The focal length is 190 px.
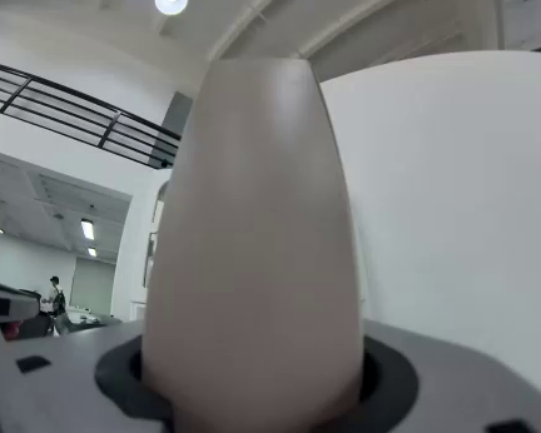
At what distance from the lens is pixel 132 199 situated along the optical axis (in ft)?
6.288

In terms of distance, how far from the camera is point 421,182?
31.11 inches

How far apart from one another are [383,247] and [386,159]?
0.487 m

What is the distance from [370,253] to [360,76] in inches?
57.42

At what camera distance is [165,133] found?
263.2 cm

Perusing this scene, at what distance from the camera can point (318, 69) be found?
3679 mm

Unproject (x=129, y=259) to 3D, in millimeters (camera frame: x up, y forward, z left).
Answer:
(-465, 1666, 1476)

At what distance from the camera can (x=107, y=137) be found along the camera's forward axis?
1.895 meters

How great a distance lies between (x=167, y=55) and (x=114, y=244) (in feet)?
13.956

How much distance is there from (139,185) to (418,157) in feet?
8.540

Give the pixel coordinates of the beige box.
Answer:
(254, 280)

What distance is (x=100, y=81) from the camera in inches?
73.77

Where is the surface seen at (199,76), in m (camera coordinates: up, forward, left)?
(3.107, 3.439, 1.518)

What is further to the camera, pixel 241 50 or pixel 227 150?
pixel 241 50

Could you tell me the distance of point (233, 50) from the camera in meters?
3.620

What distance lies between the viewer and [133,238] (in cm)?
176.7

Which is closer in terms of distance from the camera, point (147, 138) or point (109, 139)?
point (109, 139)

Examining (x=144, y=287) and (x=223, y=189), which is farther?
(x=144, y=287)
